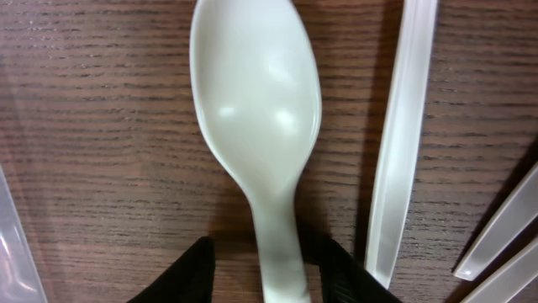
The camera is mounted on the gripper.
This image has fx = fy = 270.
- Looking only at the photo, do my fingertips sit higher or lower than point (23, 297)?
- higher
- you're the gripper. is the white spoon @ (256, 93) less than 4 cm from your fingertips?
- no
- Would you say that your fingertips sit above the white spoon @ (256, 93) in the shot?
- no
